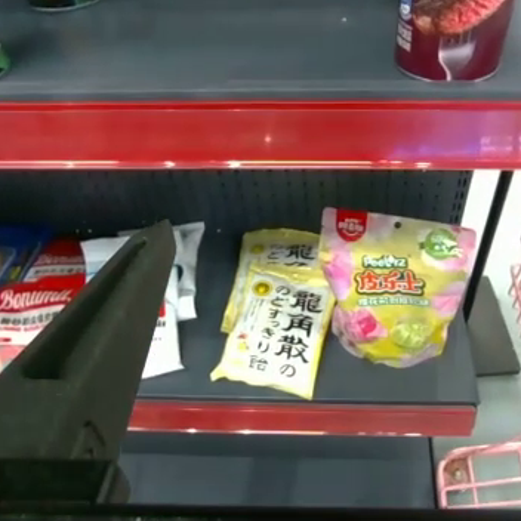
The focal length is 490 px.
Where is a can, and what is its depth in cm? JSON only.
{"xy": [452, 18], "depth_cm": 26.8}
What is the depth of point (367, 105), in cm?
28.9
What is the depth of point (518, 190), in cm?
173.0
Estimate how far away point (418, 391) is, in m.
0.61
